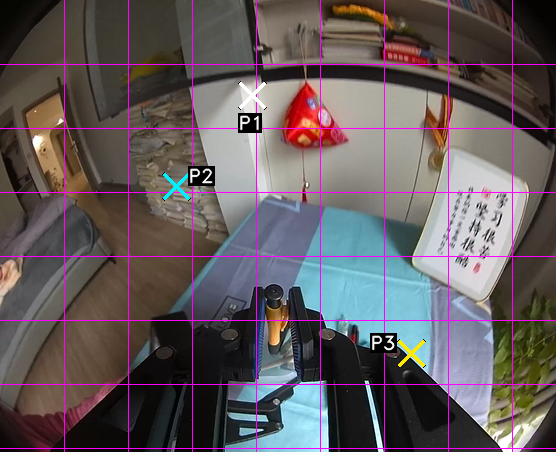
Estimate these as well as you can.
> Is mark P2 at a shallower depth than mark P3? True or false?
false
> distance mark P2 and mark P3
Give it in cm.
A straight line from mark P2 to mark P3 would be 134.8 cm long.
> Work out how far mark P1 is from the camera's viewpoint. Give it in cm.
The camera's distance to mark P1 comes out to 59.2 cm.
